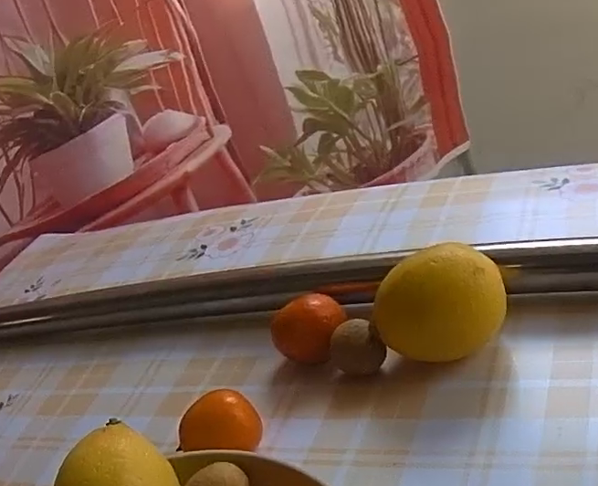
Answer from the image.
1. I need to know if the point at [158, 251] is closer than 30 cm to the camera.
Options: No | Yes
No
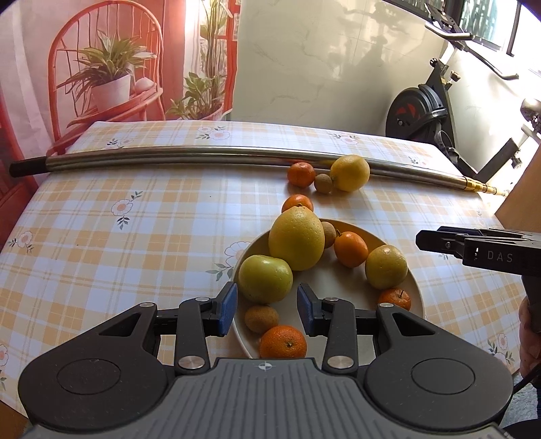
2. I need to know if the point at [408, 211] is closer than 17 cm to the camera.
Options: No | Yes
No
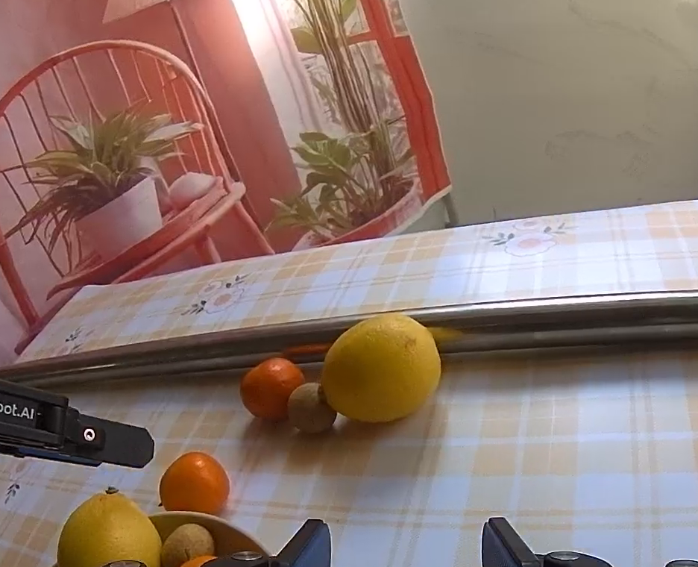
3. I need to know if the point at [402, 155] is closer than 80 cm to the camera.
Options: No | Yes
No
